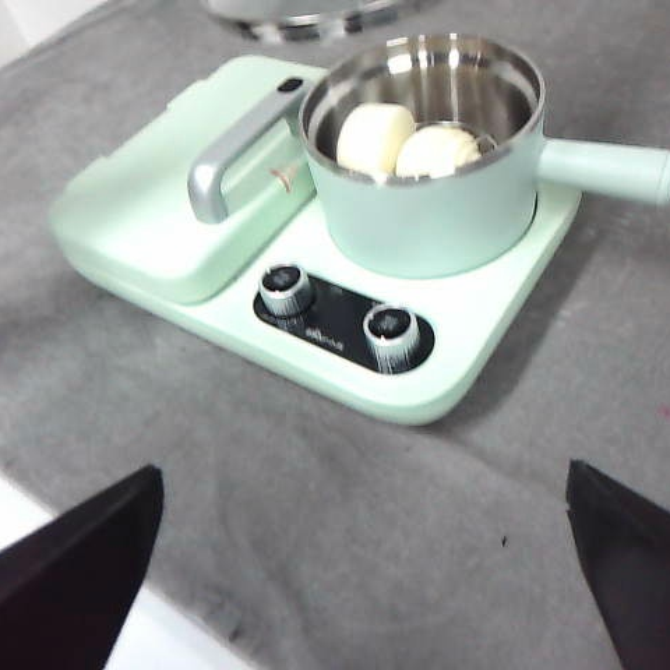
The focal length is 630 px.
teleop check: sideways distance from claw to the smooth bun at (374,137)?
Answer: 0.7 cm to the right.
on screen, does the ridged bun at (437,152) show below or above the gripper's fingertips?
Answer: Above.
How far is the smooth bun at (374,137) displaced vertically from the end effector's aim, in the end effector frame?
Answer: 4.2 cm up.
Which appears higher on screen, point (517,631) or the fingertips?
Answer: The fingertips.
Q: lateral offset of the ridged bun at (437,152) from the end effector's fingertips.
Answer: 4.6 cm to the right.
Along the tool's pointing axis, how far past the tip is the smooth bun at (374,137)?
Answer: Approximately 33.3 cm.
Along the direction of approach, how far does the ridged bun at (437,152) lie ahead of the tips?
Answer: Approximately 31.2 cm.
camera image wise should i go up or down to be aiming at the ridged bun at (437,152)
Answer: Up.
